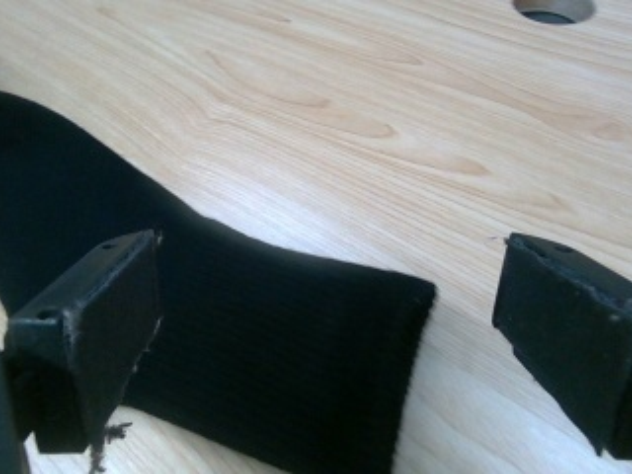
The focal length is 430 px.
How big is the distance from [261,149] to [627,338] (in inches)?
7.28

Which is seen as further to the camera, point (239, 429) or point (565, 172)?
point (565, 172)

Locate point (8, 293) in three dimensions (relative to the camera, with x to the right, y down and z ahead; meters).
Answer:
(-0.131, 0.024, 0.173)

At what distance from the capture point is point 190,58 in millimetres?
277

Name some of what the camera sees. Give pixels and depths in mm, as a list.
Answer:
- sock [261,334]: 158 mm

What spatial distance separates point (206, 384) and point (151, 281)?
0.234ft

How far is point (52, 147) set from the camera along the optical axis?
0.212 meters

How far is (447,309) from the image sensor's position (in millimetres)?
171

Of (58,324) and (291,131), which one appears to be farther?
(291,131)

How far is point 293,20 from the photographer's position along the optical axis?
29.9 cm

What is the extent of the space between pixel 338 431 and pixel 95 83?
0.825 ft

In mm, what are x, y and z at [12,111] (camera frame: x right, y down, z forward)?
(-166, -69, 221)

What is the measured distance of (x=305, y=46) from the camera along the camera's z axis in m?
0.279

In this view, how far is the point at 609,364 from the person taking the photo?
0.071 meters

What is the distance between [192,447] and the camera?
14.3 centimetres

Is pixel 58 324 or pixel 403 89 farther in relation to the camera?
pixel 403 89

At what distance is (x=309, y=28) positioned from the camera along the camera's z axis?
0.292 m

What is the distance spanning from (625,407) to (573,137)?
0.191 metres
